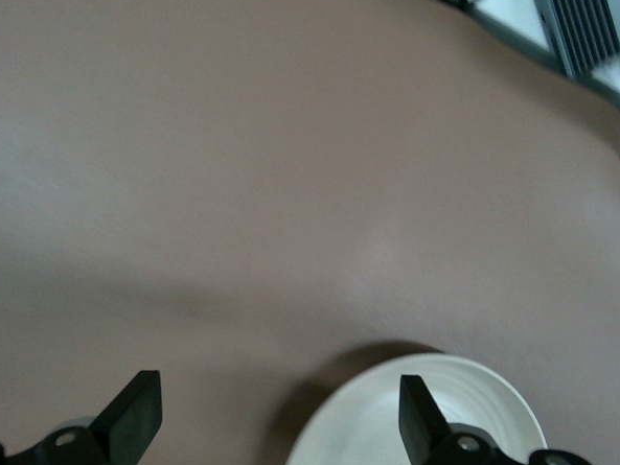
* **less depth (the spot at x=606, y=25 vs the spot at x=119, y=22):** The spot at x=119, y=22.
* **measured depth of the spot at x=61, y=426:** 24 cm.
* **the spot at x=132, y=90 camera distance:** 26 cm.
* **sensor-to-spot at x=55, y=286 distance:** 24 cm.
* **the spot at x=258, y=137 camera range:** 27 cm.
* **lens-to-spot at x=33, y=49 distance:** 24 cm.
